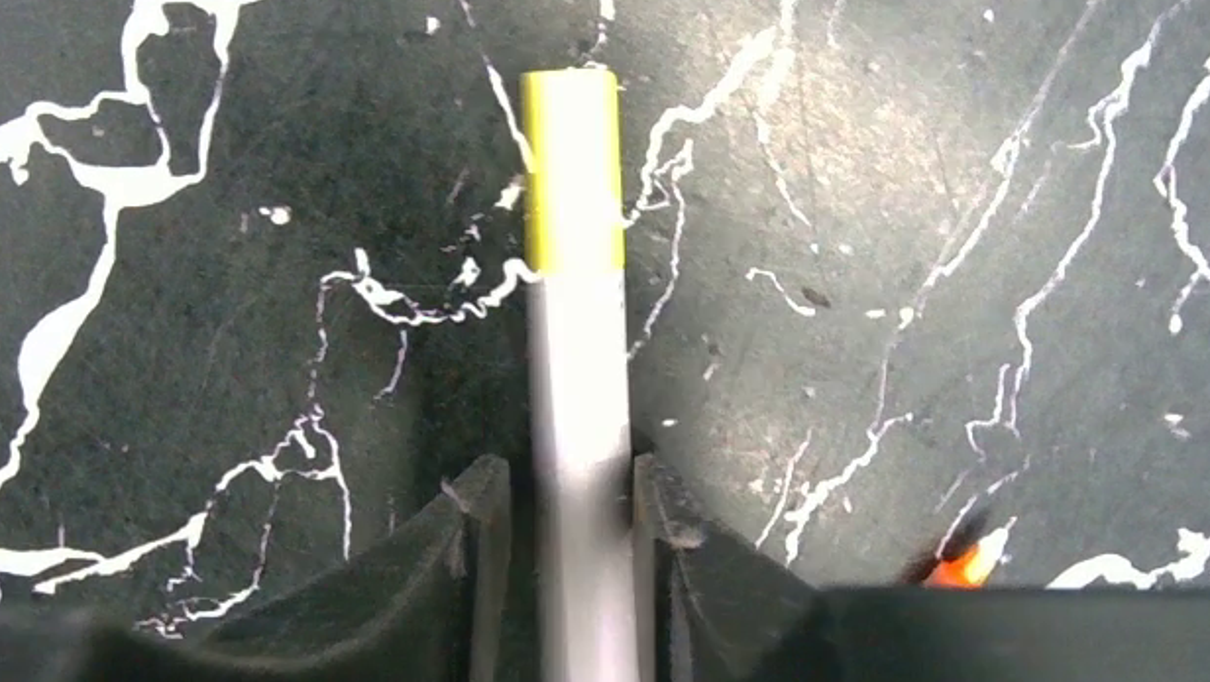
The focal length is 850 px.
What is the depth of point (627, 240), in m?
0.141
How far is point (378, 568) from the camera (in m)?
0.092
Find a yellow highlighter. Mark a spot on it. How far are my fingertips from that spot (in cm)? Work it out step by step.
Where the fingertips would meet: pixel (567, 473), depth: about 14.9 cm
Yellow highlighter: pixel (578, 325), depth: about 13.9 cm
Forward = object depth - fingertip depth = 13.9 - 14.9 = -1.0 cm
Right of the fingertips: about 0.2 cm
Down from the fingertips: about -2.5 cm
Straight-line distance = sqrt(forward^2 + right^2 + down^2) = sqrt((-1.0)^2 + 0.2^2 + (-2.5)^2) = 2.7 cm
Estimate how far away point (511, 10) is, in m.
0.130
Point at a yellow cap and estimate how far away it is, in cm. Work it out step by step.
Position in the image: (572, 236)
Edge pixels: (569, 69), (576, 271)
Span in pixels = sqrt((576 - 569)^2 + (271 - 69)^2) = 202 px
Real span: about 3.1 cm
Depth = focal length * real span / span in pixels = 850 * 3.1 / 202 = 13.0 cm
